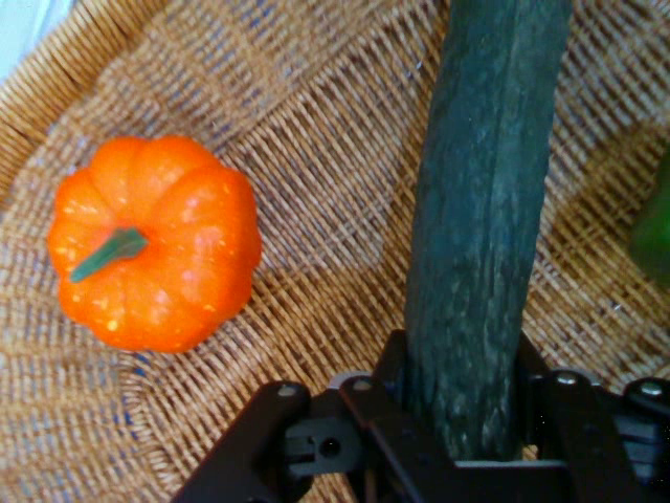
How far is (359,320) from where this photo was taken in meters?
0.254

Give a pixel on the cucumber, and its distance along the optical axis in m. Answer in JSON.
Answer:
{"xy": [482, 240], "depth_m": 0.149}

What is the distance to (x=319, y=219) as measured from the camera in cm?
26.2

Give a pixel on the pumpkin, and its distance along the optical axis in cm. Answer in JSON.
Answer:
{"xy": [155, 242], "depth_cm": 22.1}

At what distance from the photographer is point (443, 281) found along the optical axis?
15.2 centimetres

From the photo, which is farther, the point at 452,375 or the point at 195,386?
the point at 195,386

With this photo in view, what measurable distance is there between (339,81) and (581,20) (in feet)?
0.314

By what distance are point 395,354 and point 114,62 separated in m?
0.155

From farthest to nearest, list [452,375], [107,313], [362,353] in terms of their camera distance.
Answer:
[362,353] → [107,313] → [452,375]

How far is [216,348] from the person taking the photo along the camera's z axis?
267mm

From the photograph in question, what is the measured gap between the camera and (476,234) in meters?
0.149

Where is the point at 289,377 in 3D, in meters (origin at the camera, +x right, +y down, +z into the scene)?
(-0.019, 0.052, 0.260)

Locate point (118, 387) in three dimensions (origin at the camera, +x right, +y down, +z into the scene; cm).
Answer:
(-9.1, 5.8, 26.9)

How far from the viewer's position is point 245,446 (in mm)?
115

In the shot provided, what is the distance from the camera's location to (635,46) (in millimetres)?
239

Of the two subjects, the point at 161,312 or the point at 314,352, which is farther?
the point at 314,352

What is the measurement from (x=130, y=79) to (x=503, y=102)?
150mm

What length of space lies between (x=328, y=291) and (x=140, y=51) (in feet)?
0.380

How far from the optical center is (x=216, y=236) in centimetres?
22.3
